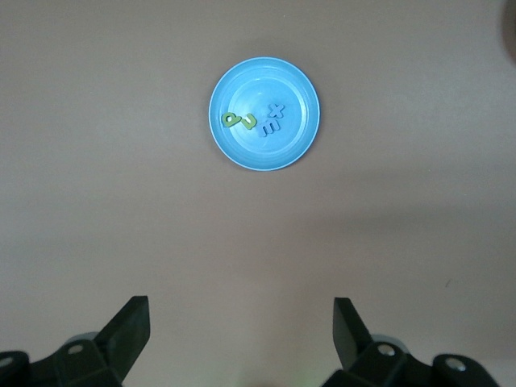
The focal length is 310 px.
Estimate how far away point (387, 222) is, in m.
0.61
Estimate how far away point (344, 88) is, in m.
0.57
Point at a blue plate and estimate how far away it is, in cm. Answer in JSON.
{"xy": [264, 104], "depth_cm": 57.5}
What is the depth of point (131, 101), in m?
0.59
